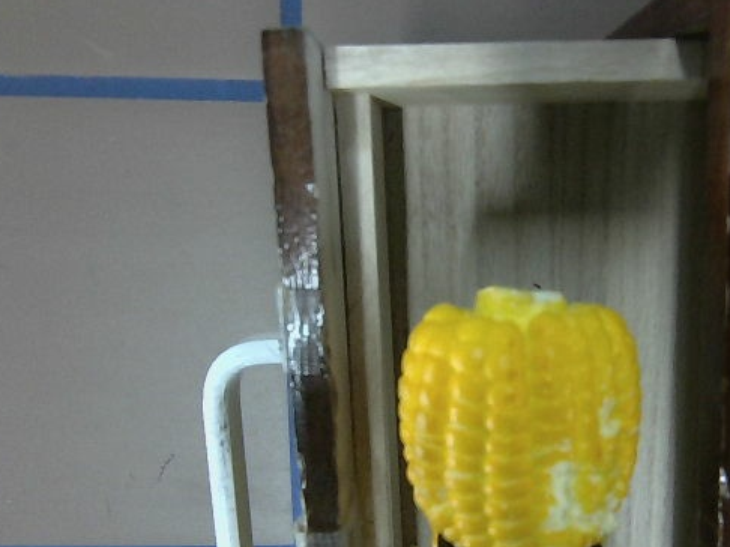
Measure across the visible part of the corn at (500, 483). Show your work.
Actual size ≈ 4.4 cm
Edges: (412, 483), (628, 483)
Size in pixels = 628 - 412 = 216 px
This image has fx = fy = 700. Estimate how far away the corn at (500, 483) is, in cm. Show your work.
Distance = focal length · actual size / size in pixels = 700 · 4.4 / 216 = 14.3 cm
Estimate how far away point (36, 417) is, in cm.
37.1
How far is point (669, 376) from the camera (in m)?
0.224
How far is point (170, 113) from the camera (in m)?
0.337
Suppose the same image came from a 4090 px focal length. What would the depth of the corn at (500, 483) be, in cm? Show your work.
Distance = focal length · actual size / size in pixels = 4090 · 4.4 / 216 = 83.3 cm
